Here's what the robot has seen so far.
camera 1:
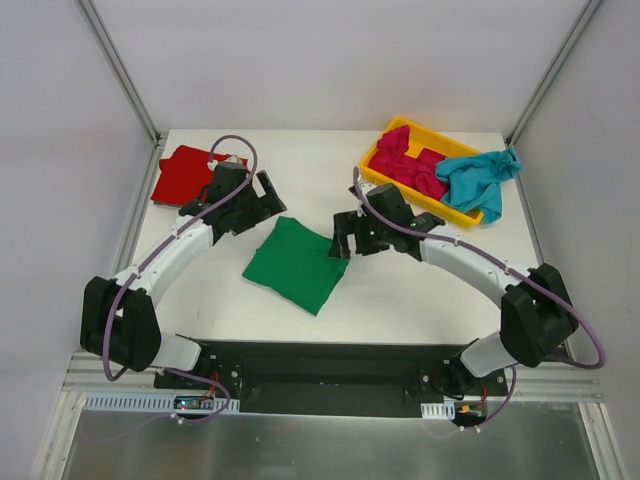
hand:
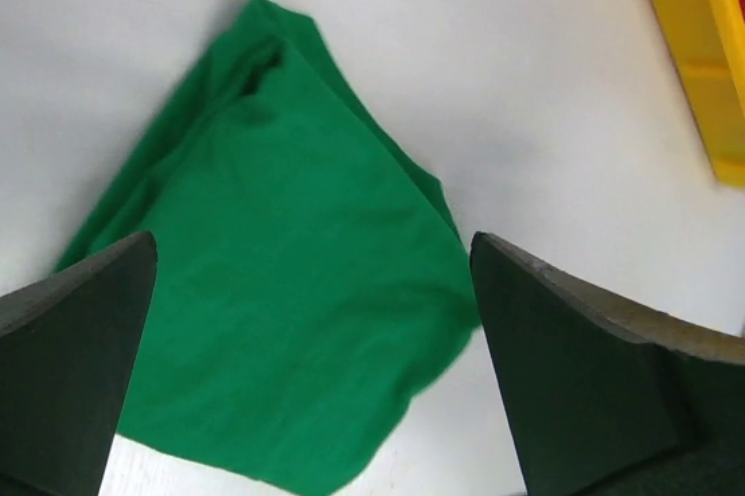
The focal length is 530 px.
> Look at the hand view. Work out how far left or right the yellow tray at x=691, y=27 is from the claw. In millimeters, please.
Right 291mm
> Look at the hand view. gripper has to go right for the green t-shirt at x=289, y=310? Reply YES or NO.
NO
